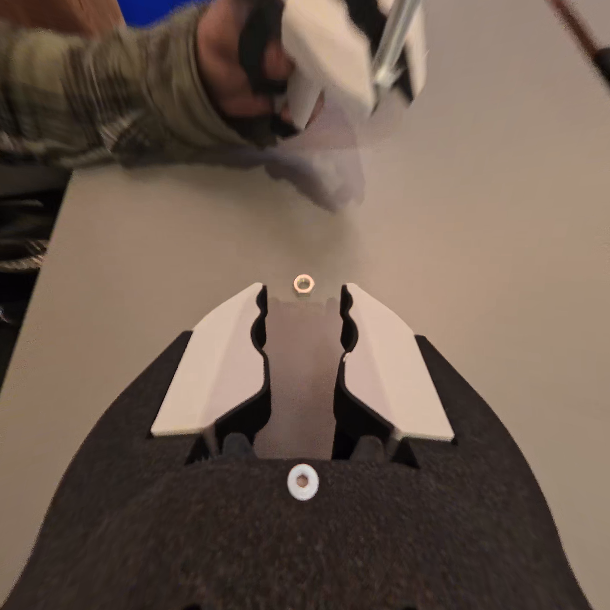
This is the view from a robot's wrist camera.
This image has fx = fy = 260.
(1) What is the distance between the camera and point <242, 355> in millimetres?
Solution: 83
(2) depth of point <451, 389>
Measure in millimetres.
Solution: 73
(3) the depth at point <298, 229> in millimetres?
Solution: 237
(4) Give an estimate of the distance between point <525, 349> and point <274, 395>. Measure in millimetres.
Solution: 189
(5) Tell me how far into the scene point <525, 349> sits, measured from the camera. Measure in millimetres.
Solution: 189
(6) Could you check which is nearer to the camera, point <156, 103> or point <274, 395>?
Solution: point <274, 395>
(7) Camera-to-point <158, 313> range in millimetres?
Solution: 216
